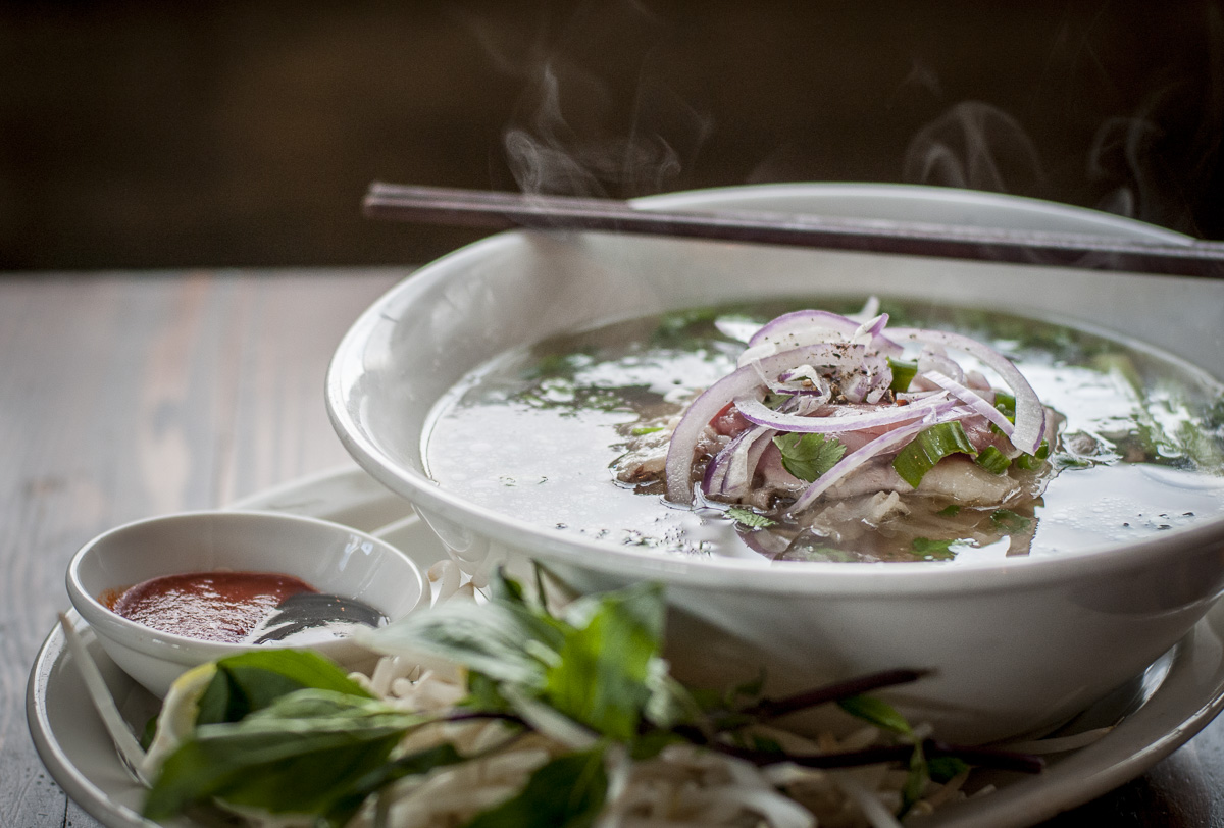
Comparing the thai basil leaf at pixel [282, 756] with the sliced red onion at pixel [837, 424], the object at greater depth is the sliced red onion.
End to end, the herb garnish at pixel [809, 454] spans about 1.7 centimeters.
The estimated length of the white ceramic bowl at pixel [234, 553] is 8.6 centimeters.
The true length of the sliced red onion at pixel [837, 424], not its pixel size, is 5.0 centimeters.
The chopped green onion at pixel [930, 450] has a width of 0.8 centimeters.
